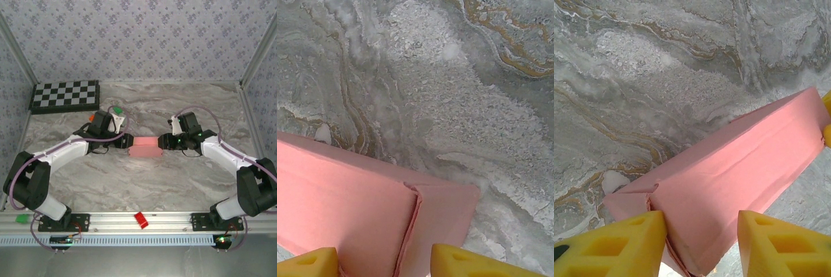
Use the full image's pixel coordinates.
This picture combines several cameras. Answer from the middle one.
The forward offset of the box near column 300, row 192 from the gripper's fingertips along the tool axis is 2.0 centimetres.
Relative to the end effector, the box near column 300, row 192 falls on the left.
